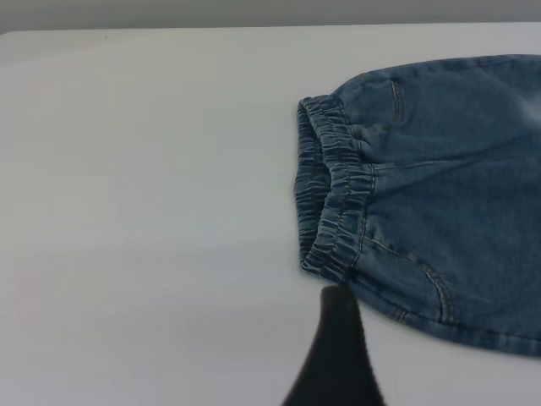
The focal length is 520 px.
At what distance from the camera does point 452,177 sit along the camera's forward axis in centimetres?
52.6

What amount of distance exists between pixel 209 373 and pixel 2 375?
0.552ft

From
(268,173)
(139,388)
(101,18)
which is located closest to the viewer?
(139,388)

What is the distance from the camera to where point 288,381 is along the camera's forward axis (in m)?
0.424

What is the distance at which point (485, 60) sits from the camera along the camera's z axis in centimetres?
66.0

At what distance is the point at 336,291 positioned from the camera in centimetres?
46.9

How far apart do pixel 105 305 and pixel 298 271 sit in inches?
6.92

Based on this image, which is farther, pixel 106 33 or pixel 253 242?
pixel 106 33

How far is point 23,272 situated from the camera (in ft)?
1.578

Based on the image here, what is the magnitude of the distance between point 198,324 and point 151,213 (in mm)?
132

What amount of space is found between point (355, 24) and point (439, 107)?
0.190 meters

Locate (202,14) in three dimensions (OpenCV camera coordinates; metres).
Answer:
(-0.104, -0.274, 0.734)

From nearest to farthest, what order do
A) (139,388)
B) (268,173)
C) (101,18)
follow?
(139,388)
(268,173)
(101,18)

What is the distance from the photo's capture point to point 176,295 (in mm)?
468

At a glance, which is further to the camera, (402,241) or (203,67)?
(203,67)

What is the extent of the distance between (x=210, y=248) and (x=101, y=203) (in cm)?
12.5

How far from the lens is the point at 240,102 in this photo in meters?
0.620

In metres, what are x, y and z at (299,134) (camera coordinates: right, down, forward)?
(0.026, -0.083, 0.580)

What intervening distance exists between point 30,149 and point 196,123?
7.17 inches

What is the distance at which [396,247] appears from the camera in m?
0.484

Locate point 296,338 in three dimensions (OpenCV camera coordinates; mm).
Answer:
(17, 111, 445)

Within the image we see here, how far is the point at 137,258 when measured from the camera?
49.0 centimetres

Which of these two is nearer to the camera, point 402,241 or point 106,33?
point 402,241
